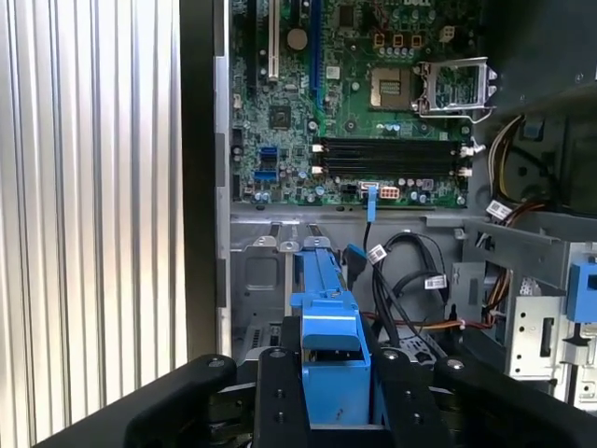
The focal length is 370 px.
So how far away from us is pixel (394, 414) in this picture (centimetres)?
9 centimetres.
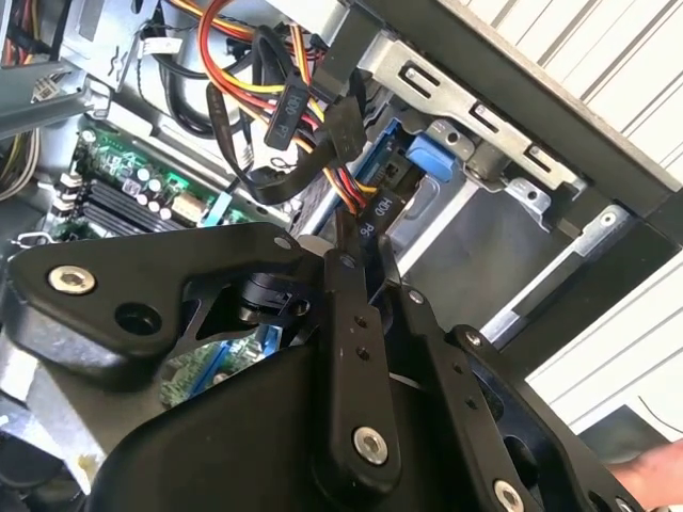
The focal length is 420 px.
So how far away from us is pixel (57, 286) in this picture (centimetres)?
7 centimetres.
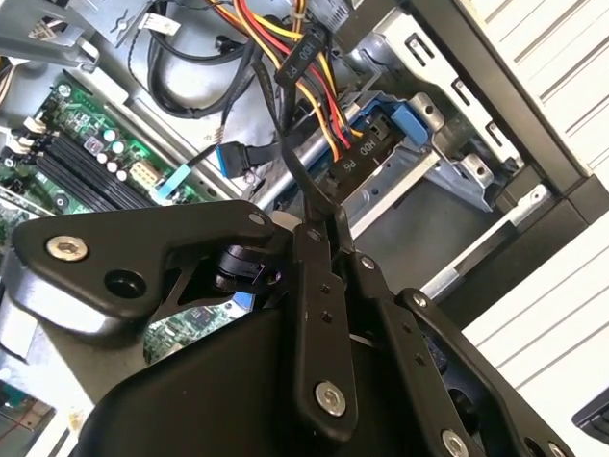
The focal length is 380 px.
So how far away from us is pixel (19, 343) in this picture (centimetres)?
7 centimetres.
